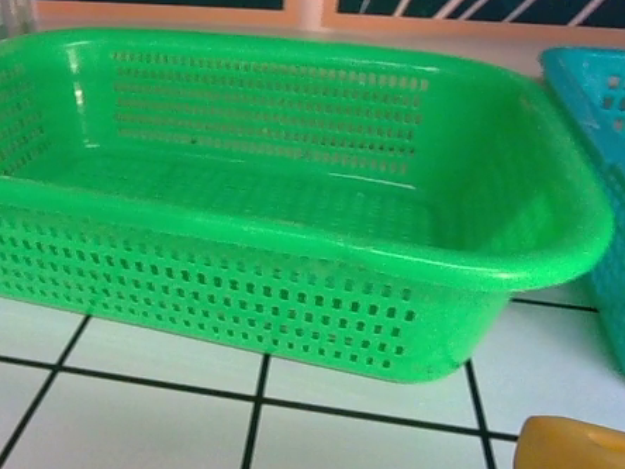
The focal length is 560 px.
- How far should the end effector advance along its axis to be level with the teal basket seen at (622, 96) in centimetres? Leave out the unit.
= 31.6
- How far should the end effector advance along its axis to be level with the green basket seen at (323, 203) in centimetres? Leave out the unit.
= 30.0
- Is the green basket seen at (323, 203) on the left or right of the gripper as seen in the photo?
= right
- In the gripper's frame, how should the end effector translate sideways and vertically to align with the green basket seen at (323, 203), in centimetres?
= right 6.3 / down 8.1
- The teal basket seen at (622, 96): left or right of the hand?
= right
